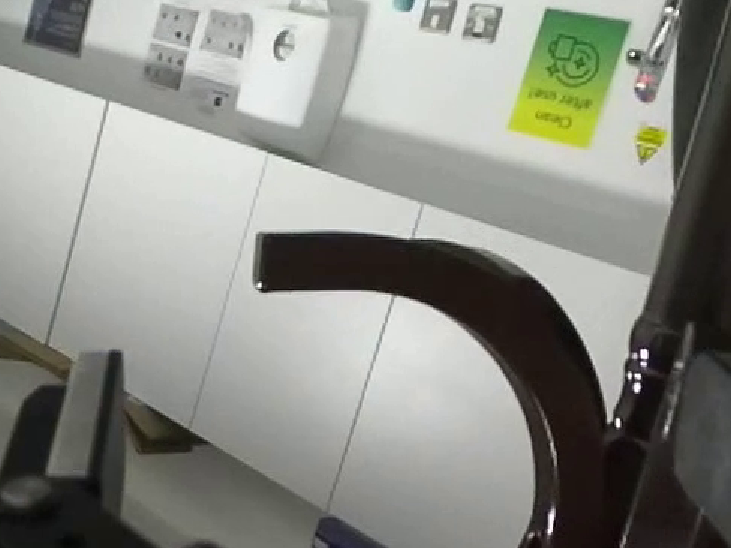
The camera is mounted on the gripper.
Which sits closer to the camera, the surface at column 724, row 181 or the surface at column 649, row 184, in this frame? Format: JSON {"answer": "surface at column 724, row 181"}
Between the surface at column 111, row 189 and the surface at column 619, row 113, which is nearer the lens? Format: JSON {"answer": "surface at column 619, row 113"}
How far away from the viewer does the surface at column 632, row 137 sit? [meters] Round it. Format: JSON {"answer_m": 2.3}
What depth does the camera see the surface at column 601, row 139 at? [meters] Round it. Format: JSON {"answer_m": 2.4}
